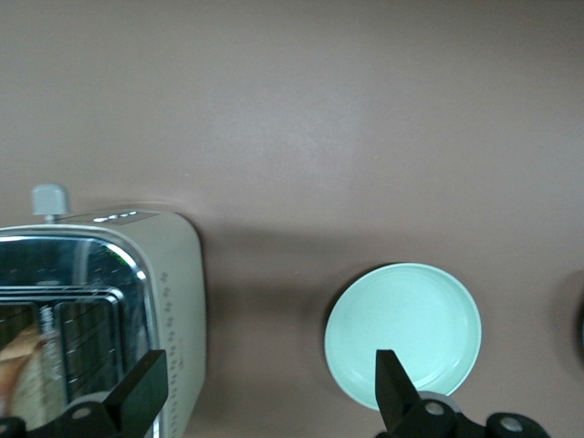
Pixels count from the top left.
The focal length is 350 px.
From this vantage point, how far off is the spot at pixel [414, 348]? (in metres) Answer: 0.465 m.
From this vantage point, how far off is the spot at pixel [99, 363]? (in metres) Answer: 0.325 m.
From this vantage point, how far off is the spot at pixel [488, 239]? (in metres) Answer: 0.455 m.
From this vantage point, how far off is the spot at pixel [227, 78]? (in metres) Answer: 0.419 m.
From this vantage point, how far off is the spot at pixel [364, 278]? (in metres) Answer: 0.438 m.
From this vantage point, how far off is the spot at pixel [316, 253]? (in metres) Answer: 0.449 m.
